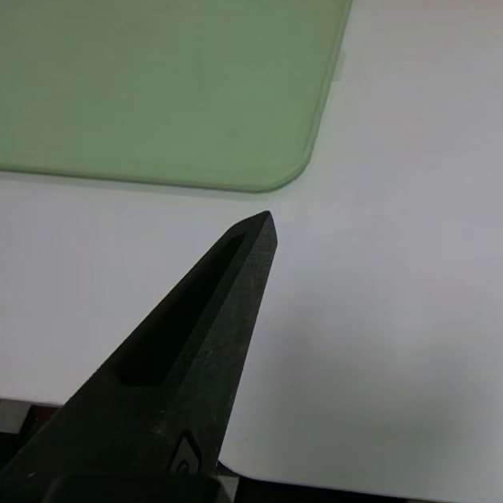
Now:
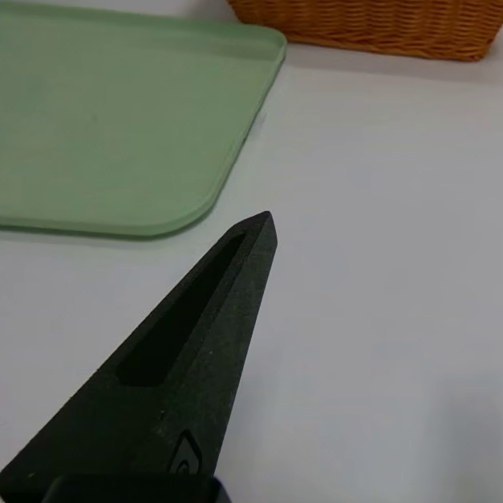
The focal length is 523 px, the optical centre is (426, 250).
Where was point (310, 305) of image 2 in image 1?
[391, 258]
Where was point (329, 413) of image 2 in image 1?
[407, 352]
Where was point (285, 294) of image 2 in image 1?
[371, 248]
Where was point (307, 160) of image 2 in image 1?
[385, 107]
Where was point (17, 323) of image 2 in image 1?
[179, 271]
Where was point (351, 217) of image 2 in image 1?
[425, 170]
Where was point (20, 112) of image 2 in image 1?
[138, 62]
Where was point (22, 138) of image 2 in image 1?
[145, 91]
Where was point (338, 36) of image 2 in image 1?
out of view
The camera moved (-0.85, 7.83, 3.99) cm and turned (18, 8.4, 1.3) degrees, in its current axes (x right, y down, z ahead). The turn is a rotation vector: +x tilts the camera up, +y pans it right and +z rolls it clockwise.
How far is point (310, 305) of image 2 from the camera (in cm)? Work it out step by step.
In image 1: (391, 258)
Lens distortion: small
Corrected for the turn = (391, 258) rotated by (-18, -8.4, -1.3) degrees = (310, 433)
Disparity in y = 433 − 305 = 128 px
Pixels from centre = 433 − 250 = 183 px
Depth = (focal length × move down − pixels from centre × move ahead) / disparity = (523 × 7.83 − 183 × 3.99) / 128 = (4095.09 − 730.17) / 128 = 3364.92 / 128 = 26.3 cm
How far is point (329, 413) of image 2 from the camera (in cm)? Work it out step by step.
In image 1: (407, 352)
Lens distortion: small
Corrected for the turn = (407, 352) rotated by (-18, -8.4, -1.3) degrees = (326, 546)
Disparity in y = 546 − 413 = 133 px
Pixels from centre = 546 − 250 = 296 px
Depth = (focal length × move down − pixels from centre × move ahead) / disparity = (523 × 7.83 − 296 × 3.99) / 133 = (4095.09 − 1181.04) / 133 = 2914.05 / 133 = 21.9 cm
